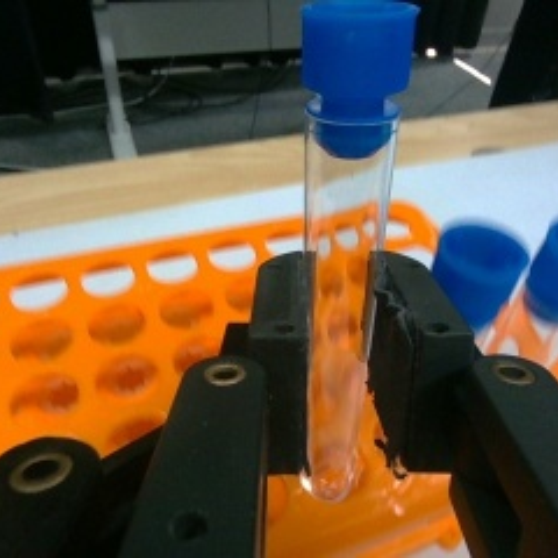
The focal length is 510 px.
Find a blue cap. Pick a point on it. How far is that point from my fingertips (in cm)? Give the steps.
Where the fingertips would meet: pixel (337, 309), depth ~ 11.2 cm
Blue cap: pixel (480, 259), depth ~ 9.2 cm
Forward = object depth - fingertip depth = 9.2 - 11.2 = -2.0 cm
Right of the fingertips ~ 2.4 cm
Down from the fingertips ~ -1.0 cm
Total distance = sqrt(forward**2 + right**2 + down**2) = sqrt((-2.0)**2 + 2.4**2 + (-1.0)**2) = 3.3 cm
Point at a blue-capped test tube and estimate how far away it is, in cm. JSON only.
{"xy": [356, 40], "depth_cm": 6.0}
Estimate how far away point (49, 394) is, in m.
0.144
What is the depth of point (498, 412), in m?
0.062
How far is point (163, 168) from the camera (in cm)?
35.8
